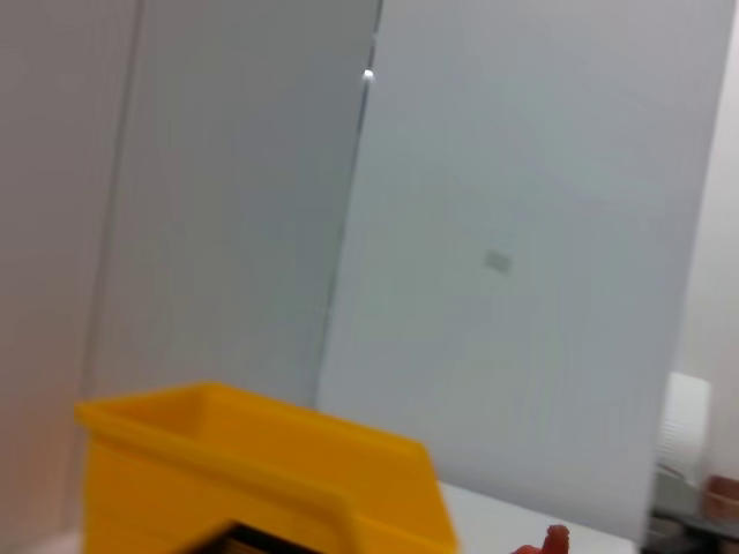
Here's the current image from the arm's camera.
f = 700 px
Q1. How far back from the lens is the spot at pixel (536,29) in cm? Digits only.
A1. 83.0

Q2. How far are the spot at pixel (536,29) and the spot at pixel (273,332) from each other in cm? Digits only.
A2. 46.7

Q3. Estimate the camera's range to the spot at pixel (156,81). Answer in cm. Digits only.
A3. 54.0

